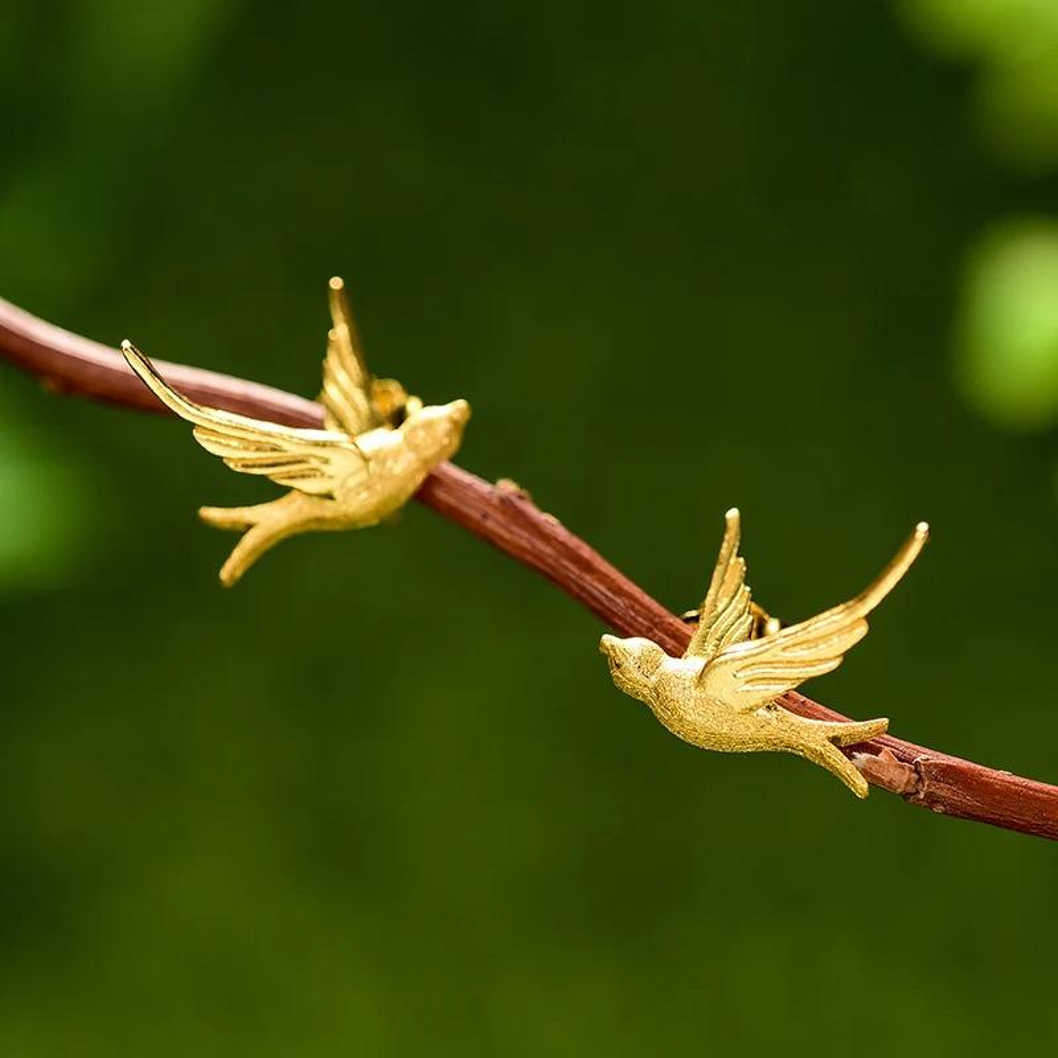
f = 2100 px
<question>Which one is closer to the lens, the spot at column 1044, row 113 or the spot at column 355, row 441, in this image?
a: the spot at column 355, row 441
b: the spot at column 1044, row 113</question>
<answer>a</answer>
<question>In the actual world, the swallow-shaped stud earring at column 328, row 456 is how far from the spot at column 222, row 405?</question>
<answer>0.6 cm.</answer>
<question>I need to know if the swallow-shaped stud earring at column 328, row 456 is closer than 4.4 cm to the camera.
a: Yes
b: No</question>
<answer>b</answer>
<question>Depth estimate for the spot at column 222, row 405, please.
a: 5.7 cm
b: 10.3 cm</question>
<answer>b</answer>
